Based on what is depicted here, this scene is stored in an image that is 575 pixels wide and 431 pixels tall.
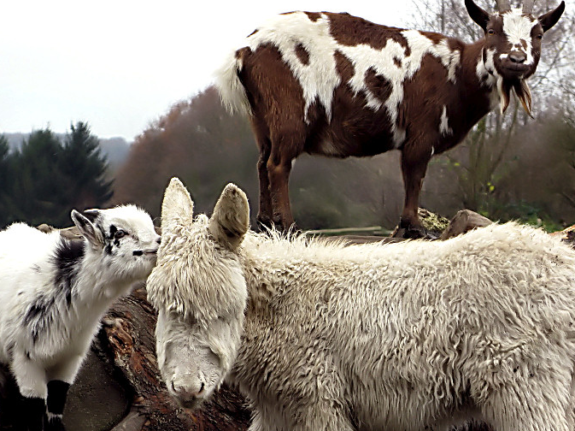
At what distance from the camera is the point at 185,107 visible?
47.6 ft

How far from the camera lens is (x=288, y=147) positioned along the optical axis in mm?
5784

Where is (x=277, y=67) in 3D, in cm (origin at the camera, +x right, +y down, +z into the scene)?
(-8, -118, 583)

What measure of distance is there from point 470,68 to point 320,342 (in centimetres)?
340

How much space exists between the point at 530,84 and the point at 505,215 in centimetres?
328

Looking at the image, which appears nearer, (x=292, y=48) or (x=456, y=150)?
(x=292, y=48)

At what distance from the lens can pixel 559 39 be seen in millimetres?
17601

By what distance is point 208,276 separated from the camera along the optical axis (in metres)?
3.32

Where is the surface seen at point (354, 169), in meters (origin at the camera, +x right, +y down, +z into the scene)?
(1.24, -0.85, 13.44)

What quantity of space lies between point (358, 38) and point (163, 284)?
362 cm

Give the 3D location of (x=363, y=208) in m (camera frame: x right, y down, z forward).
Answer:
(1.42, -0.13, 13.49)

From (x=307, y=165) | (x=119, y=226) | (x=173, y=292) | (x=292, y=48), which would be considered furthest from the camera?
(x=307, y=165)

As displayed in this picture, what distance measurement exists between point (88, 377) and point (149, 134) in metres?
10.6

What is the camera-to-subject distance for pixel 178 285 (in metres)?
3.27

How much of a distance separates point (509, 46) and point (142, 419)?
4.06 meters

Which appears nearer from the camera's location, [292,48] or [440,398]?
[440,398]

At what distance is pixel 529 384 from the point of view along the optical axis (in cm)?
344

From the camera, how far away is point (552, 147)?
1717 cm

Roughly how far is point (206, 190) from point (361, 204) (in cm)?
289

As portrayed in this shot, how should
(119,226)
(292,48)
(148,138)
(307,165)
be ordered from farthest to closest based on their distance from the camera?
(148,138)
(307,165)
(292,48)
(119,226)

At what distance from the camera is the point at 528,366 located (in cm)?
346

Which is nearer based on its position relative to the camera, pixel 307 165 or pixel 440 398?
pixel 440 398

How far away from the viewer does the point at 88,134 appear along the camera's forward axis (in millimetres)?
17181
